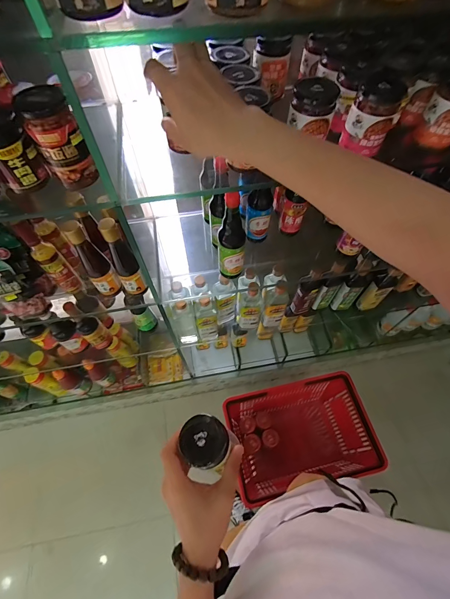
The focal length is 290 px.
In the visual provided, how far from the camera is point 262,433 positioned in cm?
115.8

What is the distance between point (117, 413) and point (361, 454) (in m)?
1.240

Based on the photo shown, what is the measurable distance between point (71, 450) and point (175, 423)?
53.6 cm

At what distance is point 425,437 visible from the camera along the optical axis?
154.8 centimetres

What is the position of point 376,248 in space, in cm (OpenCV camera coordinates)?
(15.4, -5.2, 29.3)

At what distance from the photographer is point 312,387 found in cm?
112.9

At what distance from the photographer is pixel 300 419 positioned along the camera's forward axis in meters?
1.190

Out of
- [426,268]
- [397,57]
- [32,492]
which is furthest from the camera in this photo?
[32,492]

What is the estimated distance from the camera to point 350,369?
1.853m

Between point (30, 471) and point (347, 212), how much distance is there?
1860mm

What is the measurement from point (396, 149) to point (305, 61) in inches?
11.04

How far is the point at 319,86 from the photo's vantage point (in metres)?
0.405

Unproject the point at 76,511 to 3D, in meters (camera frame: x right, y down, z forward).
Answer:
(-0.712, 1.015, 1.417)

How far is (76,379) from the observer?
121.8 cm

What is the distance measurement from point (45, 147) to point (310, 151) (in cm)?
34.0

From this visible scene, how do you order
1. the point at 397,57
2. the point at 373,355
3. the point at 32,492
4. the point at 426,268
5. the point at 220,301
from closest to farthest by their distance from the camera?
the point at 426,268 → the point at 397,57 → the point at 220,301 → the point at 32,492 → the point at 373,355

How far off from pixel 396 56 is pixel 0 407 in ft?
5.932

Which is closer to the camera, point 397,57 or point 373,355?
point 397,57

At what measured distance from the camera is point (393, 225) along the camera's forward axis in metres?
0.264

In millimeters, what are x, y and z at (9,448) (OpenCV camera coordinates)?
(-1088, 751, 1488)

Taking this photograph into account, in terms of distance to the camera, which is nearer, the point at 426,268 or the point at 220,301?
the point at 426,268

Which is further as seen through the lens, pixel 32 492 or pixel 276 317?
pixel 32 492

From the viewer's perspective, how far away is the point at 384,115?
0.420 meters
